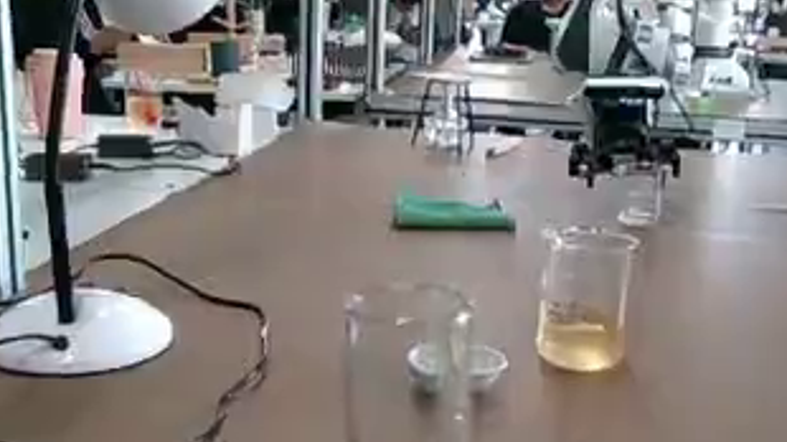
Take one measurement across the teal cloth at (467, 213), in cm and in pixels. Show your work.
Real size ≈ 14.3 cm
Opposite edges: (394, 208), (510, 217)
Size in the image = √((510 − 394)² + (217 − 208)²) = 116 px
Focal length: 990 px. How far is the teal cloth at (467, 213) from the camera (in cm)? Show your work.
Depth = focal length × real size ÷ size in the image = 990 × 14.3 ÷ 116 = 122.0 cm
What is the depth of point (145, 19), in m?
0.757
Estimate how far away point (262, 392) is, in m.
0.687
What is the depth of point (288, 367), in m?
0.737
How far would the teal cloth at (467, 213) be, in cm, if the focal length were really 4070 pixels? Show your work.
Depth = focal length × real size ÷ size in the image = 4070 × 14.3 ÷ 116 = 501.7 cm
